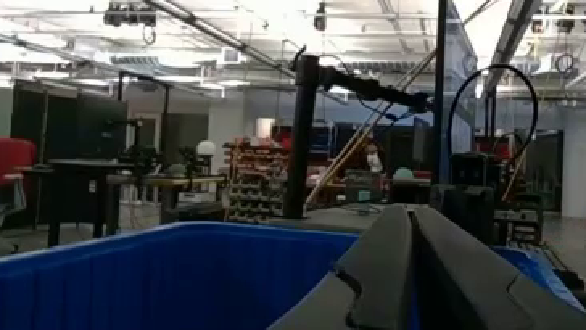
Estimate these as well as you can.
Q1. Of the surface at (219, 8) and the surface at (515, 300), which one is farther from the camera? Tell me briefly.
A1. The more distant is the surface at (219, 8).

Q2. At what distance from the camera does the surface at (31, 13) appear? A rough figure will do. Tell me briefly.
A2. Maybe 5.2 m.

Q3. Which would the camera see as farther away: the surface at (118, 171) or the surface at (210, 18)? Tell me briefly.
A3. It would be the surface at (210, 18).

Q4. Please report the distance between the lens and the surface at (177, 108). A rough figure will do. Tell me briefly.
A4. Its depth is about 5.5 m.

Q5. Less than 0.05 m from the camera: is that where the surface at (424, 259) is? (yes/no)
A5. No

